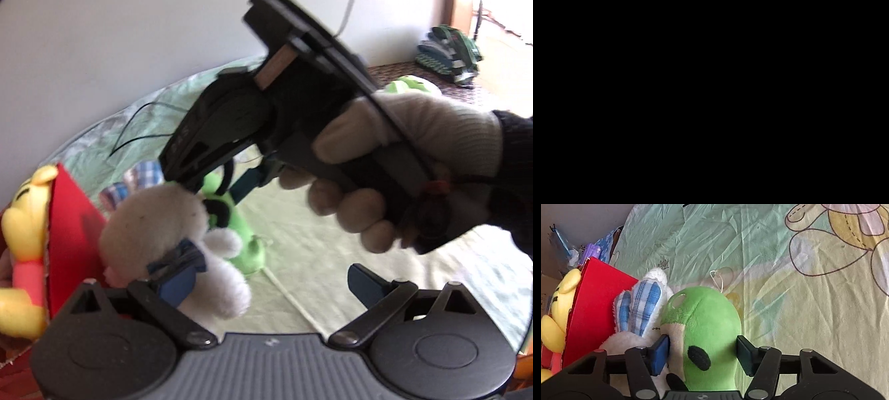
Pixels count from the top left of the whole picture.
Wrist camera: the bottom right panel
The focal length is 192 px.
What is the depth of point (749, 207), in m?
0.239
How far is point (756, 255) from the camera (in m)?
0.207
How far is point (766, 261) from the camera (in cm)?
19.6
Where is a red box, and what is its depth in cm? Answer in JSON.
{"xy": [598, 310], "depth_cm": 19.6}
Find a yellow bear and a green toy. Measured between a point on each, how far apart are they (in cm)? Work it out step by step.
Yellow bear: at (558, 310), depth ≈ 16.6 cm
Green toy: at (703, 321), depth ≈ 11.5 cm
Gap in the image plane ≈ 16.0 cm
Depth gap = 16.6 − 11.5 = 5.1 cm
Straight-line distance = √(gap in the image plane² + depth gap²) = √(16.0² + 5.1²) = 16.8 cm
